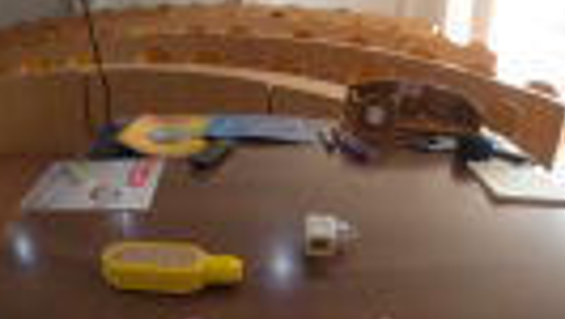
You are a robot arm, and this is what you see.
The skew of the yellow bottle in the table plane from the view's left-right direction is 5 deg.
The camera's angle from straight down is 66 deg.
